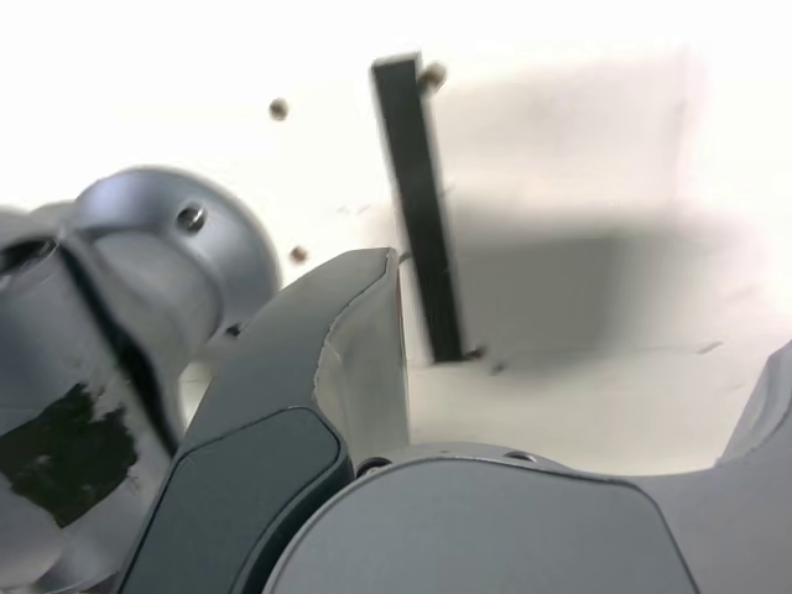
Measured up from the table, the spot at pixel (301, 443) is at 156 millimetres.
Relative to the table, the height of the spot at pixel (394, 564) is 173 millimetres.
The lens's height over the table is 201 millimetres.
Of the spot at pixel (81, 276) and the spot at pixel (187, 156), the spot at pixel (81, 276) is higher.
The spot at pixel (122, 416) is 99 millimetres above the table.
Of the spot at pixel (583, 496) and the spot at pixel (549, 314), the spot at pixel (549, 314) is lower.
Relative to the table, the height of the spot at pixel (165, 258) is 34 millimetres.
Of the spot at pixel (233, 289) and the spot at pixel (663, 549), the spot at pixel (233, 289) is lower.
